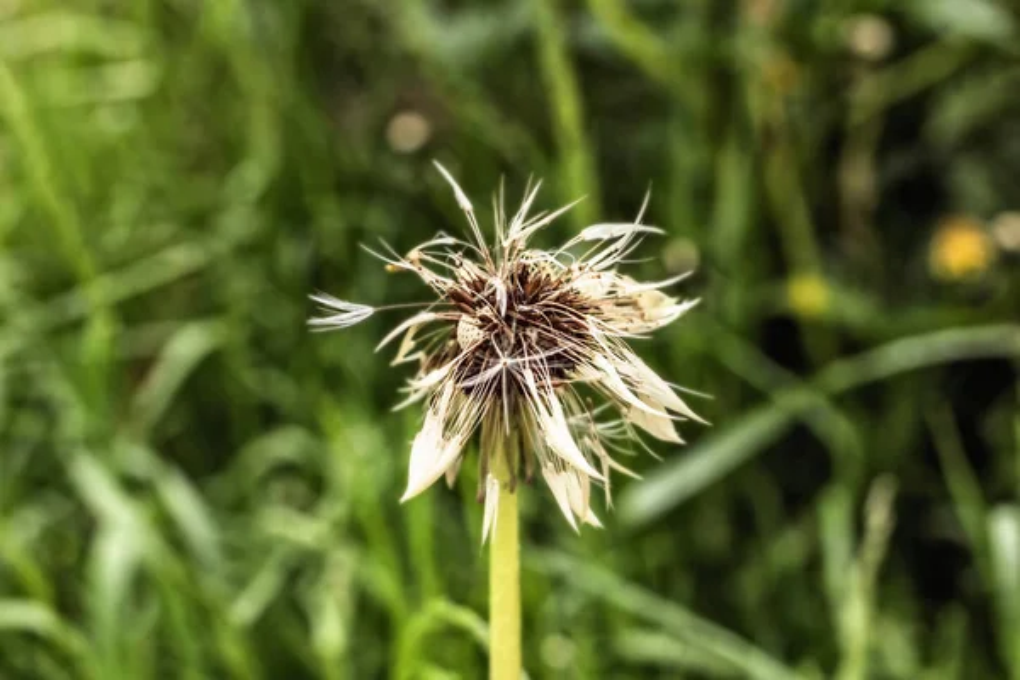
the yellow flower in background @ column 959, row 249 breadth:
1.8 cm.
sensor-to-yellow flower in background @ column 959, row 249 distance:
48.8 cm.
